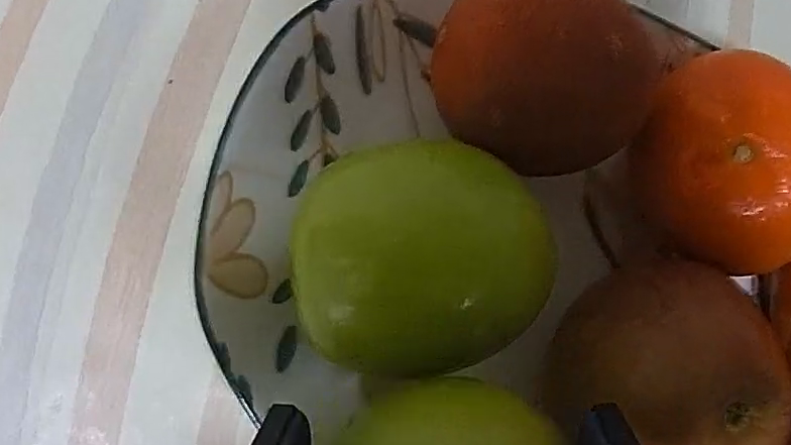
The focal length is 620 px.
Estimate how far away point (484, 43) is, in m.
0.128
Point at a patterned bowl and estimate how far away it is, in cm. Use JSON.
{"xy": [274, 132], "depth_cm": 14.6}
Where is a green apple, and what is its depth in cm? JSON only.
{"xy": [422, 255], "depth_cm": 11.7}
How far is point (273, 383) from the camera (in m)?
0.144
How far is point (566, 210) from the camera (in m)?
0.181
